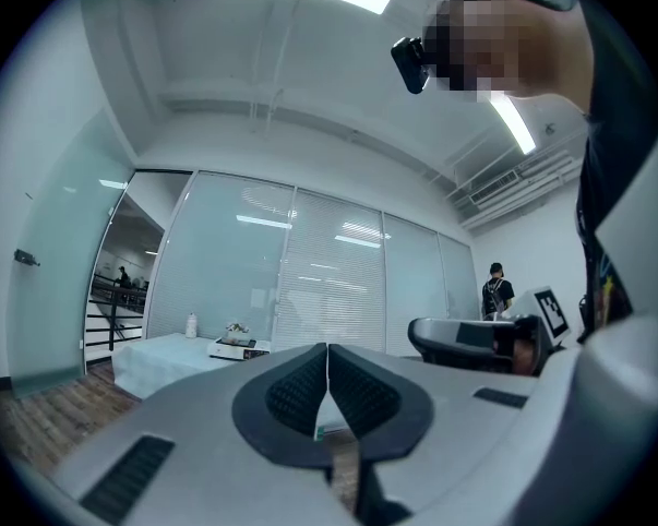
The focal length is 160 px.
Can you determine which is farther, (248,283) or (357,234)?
(357,234)

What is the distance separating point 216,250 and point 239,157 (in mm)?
1155

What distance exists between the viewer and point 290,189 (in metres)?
1.684

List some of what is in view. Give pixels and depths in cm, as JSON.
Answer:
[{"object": "stove", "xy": [238, 349], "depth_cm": 75.8}]

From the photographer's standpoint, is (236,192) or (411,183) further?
(411,183)

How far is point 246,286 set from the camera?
1284 millimetres

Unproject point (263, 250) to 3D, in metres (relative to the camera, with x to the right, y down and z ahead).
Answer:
(-0.587, -0.113, 1.414)

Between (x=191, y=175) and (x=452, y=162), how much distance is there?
3.736 m

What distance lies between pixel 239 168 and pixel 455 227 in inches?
140.38

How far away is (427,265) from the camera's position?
206.4 cm

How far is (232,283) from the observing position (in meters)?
1.255

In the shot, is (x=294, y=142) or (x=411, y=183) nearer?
(x=294, y=142)

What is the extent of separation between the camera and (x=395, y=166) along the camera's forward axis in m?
2.472

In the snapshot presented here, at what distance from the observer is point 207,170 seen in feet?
4.604

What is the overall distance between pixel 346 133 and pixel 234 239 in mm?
2259

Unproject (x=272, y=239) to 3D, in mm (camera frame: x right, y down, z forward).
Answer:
(-524, -218, 1466)

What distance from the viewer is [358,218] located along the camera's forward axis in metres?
1.875

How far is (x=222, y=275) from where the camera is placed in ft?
4.066
